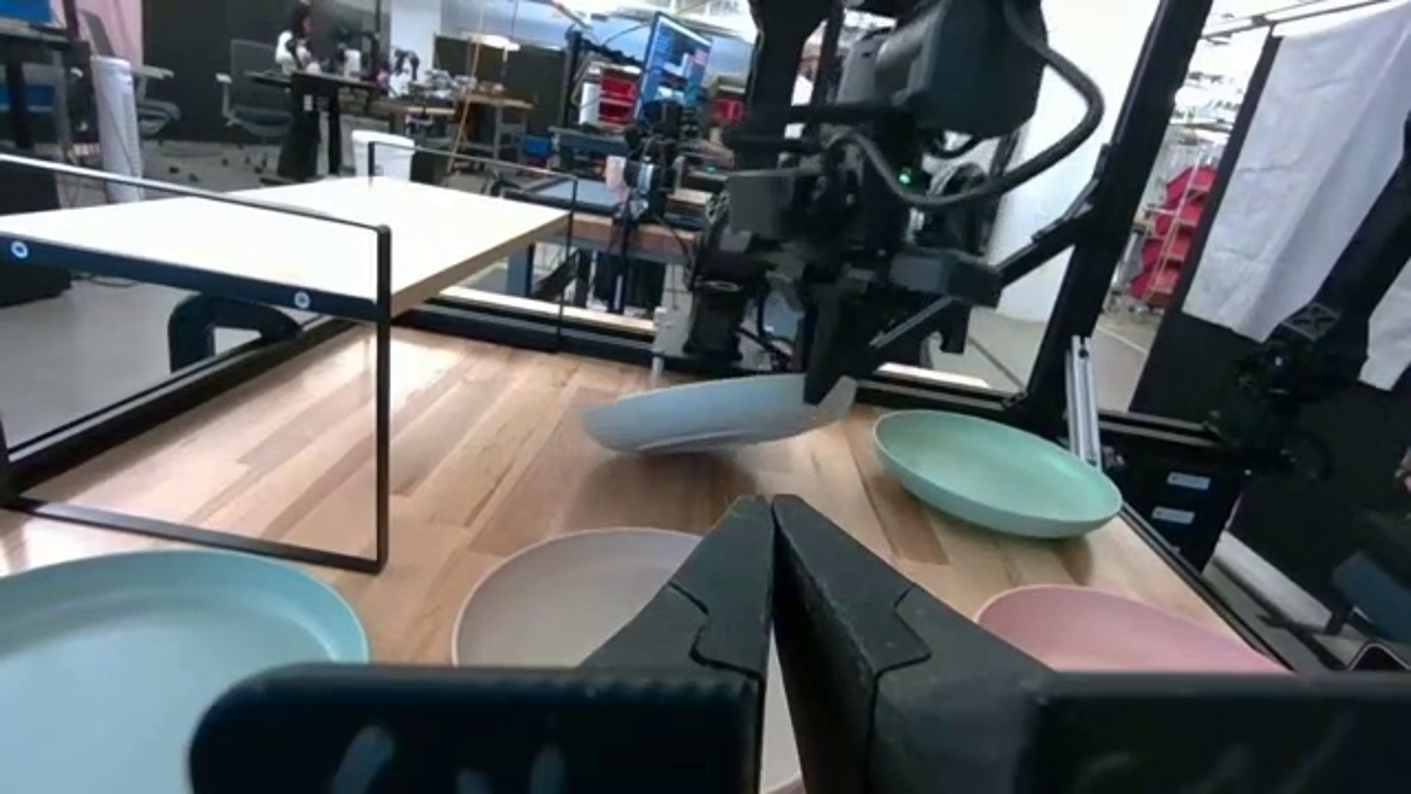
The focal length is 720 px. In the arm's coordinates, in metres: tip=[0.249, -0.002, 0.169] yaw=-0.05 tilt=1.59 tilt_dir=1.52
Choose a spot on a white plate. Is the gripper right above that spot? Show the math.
White plate: pixel (737, 411)
Spot straight below the gripper: below the image
Gap right in the image ≈ 0.021 m
Gap up in the image ≈ 0.321 m
Image right, in the arm's axes = (cos(yaw), sin(yaw)) = (cos(-0.05), sin(-0.05)) = (0.999, -0.050)
Image up, in the arm's axes = (-sin(yaw), cos(yaw)) = (0.050, 0.999)
Move = gap right × image right + gap up × image up = 0.021 × (0.999, -0.050) + 0.321 × (0.050, 0.999) = (0.037, 0.320) m
Target = tip + move = (0.249, -0.002) + (0.037, 0.320) = (0.286, 0.318) m
Distance to move = √(0.037² + 0.320²) = 0.322 m
Lined up (within 0.02 m)? 0.322 ≥ 0.02, so no
